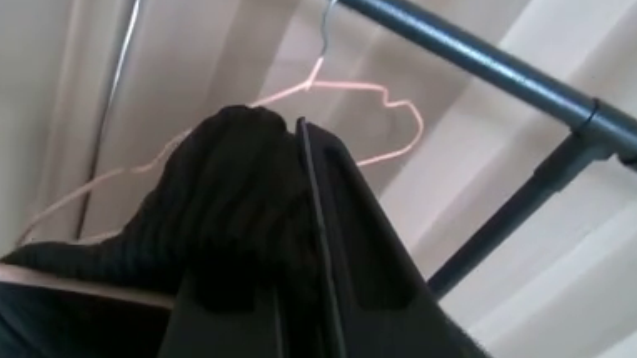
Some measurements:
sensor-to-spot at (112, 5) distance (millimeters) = 667
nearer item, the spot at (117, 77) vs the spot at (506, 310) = spot at (117, 77)
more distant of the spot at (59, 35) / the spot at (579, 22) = spot at (59, 35)
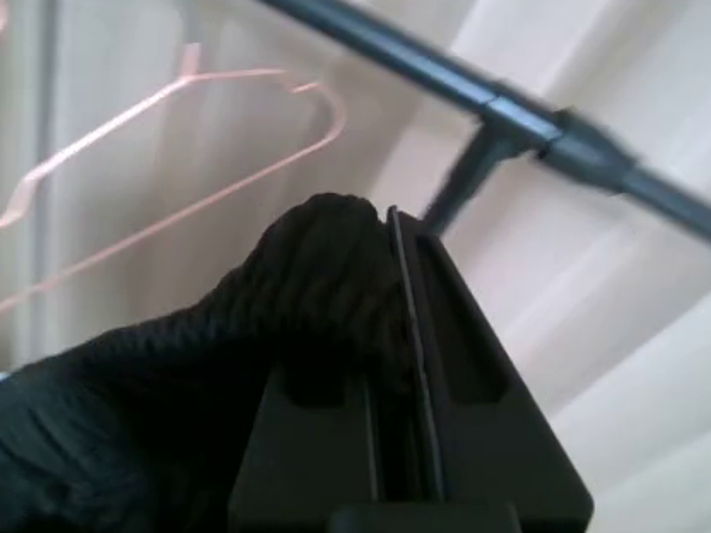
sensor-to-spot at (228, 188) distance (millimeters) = 718
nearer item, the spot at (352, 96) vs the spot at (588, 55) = spot at (588, 55)
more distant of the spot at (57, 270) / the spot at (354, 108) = spot at (57, 270)
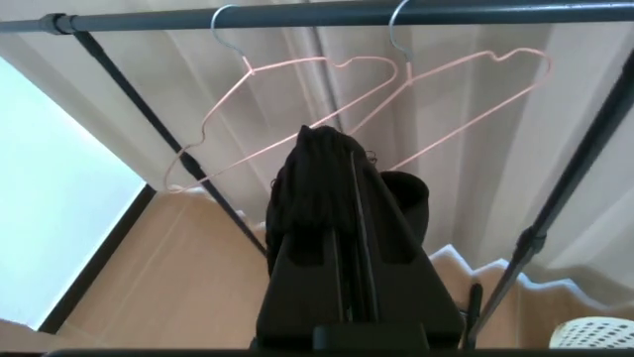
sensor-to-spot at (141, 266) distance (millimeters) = 1696
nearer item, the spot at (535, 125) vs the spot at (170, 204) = spot at (535, 125)
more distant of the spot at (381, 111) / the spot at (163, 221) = spot at (163, 221)
